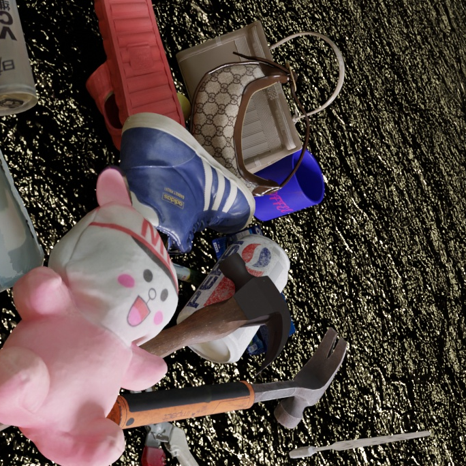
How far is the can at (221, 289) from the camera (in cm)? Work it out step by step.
Edges: (276, 243), (196, 353)
Real size across the view ≈ 15.0 cm
Size in the image = √((276 − 196)² + (353 − 243)²) = 136 px
Focal length ≈ 630 px
Distance from the camera = focal length × real size ÷ size in the image = 630 × 15.0 ÷ 136 = 69.5 cm
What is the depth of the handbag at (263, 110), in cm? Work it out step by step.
Edges: (191, 97), (314, 32)
Real size across the view ≈ 17.0 cm
Size in the image = √((314 − 191)² + (97 − 32)²) = 139 px
Distance from the camera = focal length × real size ÷ size in the image = 630 × 17.0 ÷ 139 = 77.1 cm
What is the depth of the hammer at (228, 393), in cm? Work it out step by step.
Edges: (109, 419), (347, 342)
Real size across the view ≈ 25.6 cm
Size in the image = √((347 − 109)² + (419 − 342)²) = 250 px
Distance from the camera = focal length × real size ÷ size in the image = 630 × 25.6 ÷ 250 = 64.5 cm
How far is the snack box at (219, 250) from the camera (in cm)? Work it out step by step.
Edges: (227, 234), (266, 350)
Real size across the view ≈ 15.4 cm
Size in the image = √((266 − 227)² + (350 − 234)²) = 122 px
Distance from the camera = focal length × real size ÷ size in the image = 630 × 15.4 ÷ 122 = 79.5 cm
